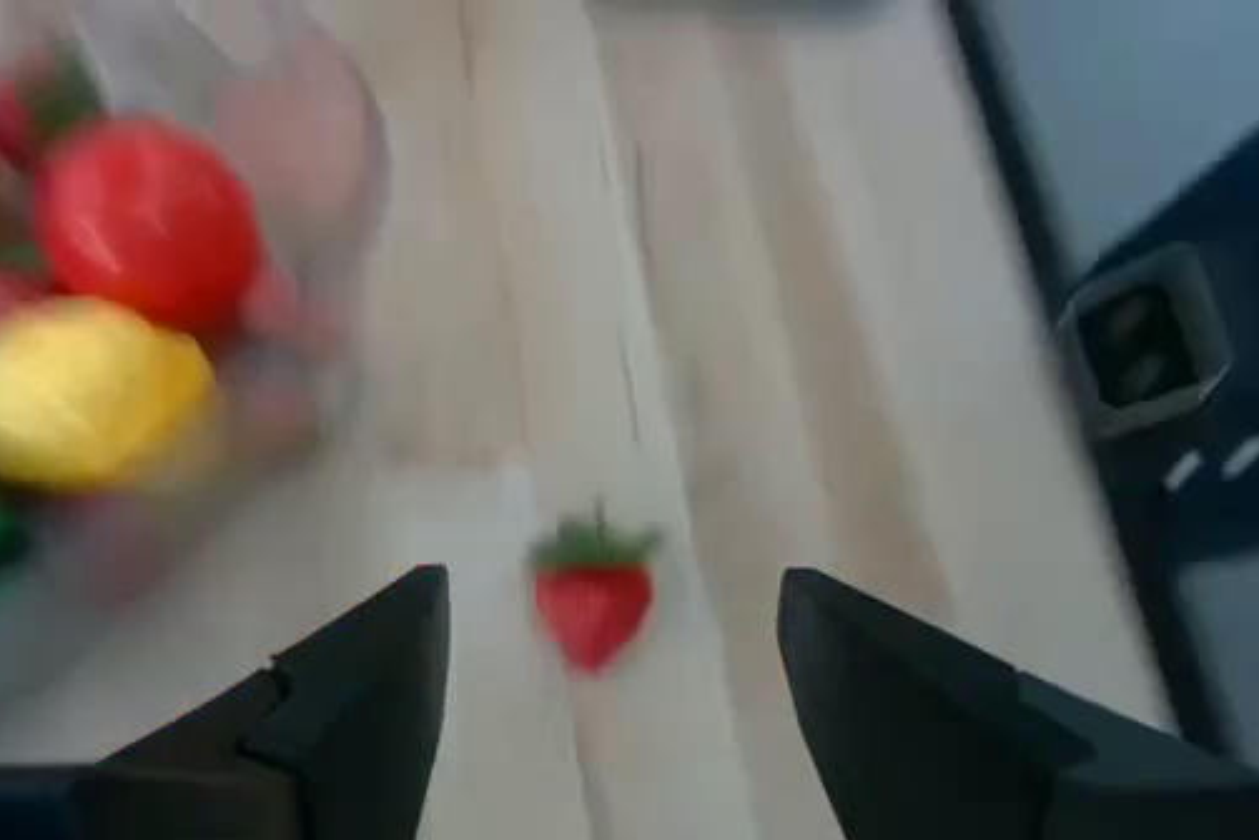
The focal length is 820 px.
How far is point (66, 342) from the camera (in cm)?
19.5
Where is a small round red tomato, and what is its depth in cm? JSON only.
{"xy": [149, 224], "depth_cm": 20.7}
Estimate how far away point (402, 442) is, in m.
0.25
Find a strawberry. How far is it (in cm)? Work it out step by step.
Location: (590, 560)
Edges: (532, 563), (645, 612)
Apparent size = sqrt((645 - 532)^2 + (612 - 563)^2) = 123 px
Real size ≈ 3.6 cm
Distance = focal length * real size / apparent size = 820 * 3.6 / 123 = 24.0 cm
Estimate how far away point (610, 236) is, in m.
0.28
